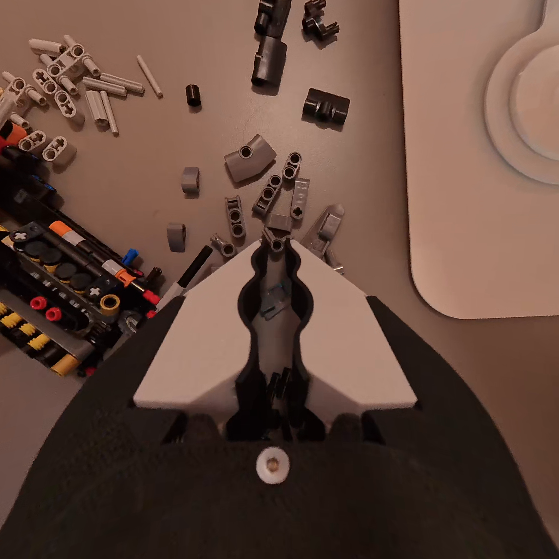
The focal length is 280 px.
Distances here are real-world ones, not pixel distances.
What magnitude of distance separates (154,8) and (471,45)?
17.9 cm

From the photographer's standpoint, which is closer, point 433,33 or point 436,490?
point 436,490

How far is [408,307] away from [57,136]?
0.718 ft

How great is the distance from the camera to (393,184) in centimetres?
16.0

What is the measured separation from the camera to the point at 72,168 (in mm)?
155

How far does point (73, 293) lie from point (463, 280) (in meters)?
0.197

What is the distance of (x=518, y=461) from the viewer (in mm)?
165

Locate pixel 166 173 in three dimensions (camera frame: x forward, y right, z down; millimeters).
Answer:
(157, -64, -60)

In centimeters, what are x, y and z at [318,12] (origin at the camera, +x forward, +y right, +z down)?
(15.2, 2.1, -14.9)

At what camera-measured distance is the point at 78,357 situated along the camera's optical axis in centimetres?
12.9

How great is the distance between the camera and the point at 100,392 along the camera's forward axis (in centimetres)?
6.5

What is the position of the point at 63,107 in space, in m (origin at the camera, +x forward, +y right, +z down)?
(0.147, -0.115, -0.092)

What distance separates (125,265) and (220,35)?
0.457 feet

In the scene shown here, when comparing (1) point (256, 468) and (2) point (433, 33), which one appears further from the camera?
(2) point (433, 33)

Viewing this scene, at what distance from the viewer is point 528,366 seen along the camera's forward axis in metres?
0.164

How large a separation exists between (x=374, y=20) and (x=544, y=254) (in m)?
0.162

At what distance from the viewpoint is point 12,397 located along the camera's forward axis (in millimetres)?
158

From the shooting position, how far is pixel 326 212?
0.156 metres

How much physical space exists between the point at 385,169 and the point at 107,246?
0.160 metres

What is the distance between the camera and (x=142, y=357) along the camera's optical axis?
74mm
